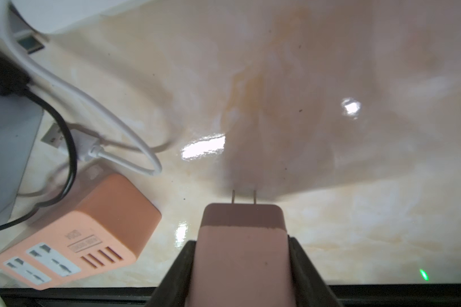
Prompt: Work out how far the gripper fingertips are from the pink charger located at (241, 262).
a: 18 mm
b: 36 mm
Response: a

